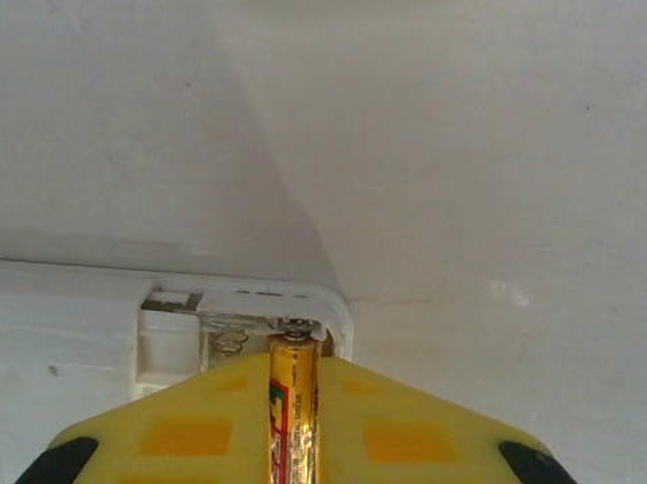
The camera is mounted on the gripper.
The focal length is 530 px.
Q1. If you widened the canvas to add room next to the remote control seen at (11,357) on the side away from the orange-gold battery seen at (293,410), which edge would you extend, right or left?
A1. Left

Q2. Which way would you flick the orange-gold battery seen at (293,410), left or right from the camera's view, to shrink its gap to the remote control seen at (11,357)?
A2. Left

